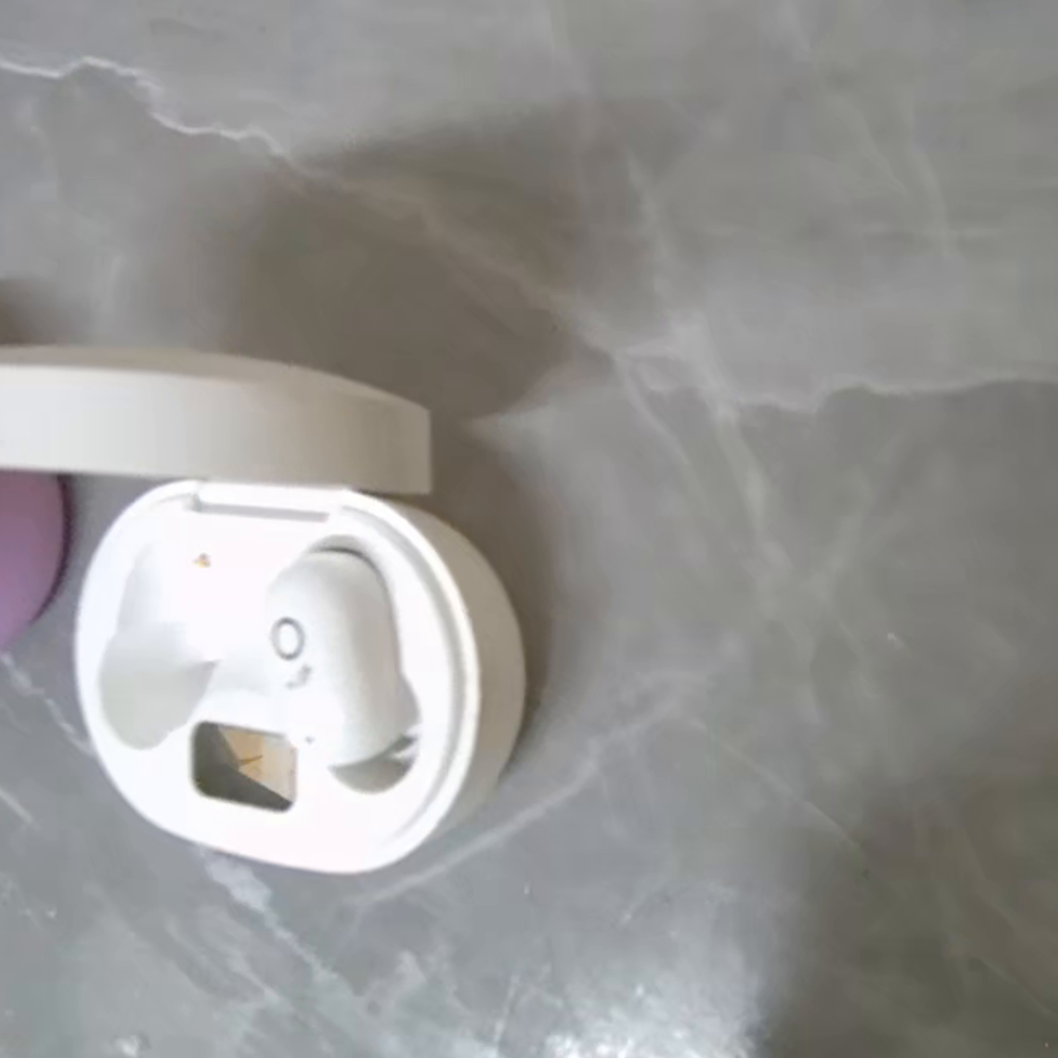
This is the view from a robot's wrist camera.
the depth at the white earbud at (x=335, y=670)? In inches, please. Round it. 4 inches
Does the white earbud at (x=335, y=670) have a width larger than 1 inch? no
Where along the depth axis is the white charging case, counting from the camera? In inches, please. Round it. 4 inches
